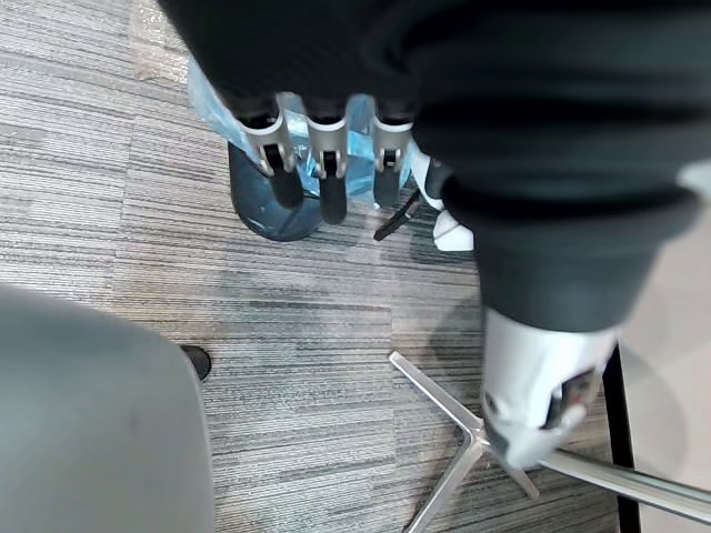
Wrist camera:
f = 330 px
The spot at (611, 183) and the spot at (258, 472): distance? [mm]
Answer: 596 millimeters
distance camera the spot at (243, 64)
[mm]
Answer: 68 millimeters
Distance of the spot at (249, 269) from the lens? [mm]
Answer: 563 millimeters
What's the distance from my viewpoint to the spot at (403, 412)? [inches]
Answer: 24.8 inches
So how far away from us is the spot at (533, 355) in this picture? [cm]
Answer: 6.5 centimeters
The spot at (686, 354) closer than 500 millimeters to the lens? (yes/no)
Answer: no
